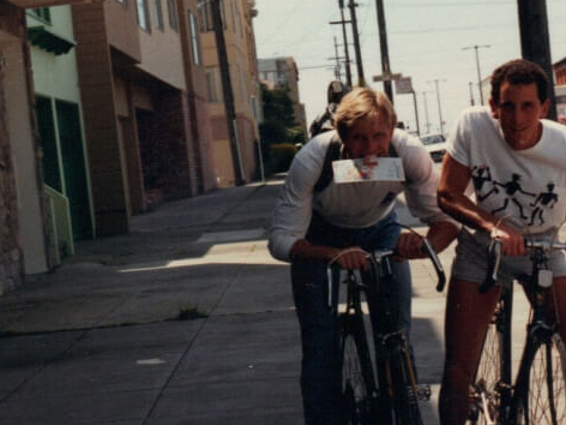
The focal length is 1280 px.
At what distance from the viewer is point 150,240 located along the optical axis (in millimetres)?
20086

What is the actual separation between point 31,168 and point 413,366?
11741mm

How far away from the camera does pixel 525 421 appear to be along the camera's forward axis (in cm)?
444

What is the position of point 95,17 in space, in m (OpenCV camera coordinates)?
(-3.21, -3.34, 22.21)

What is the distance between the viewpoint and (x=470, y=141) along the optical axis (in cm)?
450

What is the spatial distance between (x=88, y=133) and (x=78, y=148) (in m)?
1.77

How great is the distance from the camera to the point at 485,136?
14.7 ft

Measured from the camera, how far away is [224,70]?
4274 centimetres

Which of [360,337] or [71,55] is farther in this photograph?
[71,55]

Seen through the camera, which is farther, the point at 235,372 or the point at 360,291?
the point at 235,372

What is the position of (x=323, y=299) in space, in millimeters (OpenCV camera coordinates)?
(149, 323, 4760)

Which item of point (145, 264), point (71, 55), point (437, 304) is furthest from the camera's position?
point (71, 55)

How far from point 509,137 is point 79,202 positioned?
694 inches

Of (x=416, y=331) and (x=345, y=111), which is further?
(x=416, y=331)

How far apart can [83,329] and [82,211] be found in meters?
11.5

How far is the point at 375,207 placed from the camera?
15.4 ft

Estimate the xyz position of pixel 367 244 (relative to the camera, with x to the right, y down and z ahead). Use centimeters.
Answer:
(32, 12, 478)

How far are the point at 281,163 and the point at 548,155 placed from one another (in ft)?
163

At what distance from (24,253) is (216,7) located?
27483 mm

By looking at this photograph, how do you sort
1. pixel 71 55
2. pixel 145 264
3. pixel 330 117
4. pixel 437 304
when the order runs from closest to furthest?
1. pixel 330 117
2. pixel 437 304
3. pixel 145 264
4. pixel 71 55

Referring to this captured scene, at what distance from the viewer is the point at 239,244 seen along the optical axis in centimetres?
1753

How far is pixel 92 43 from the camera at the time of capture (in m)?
22.6

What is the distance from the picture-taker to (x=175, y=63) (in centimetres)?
3209
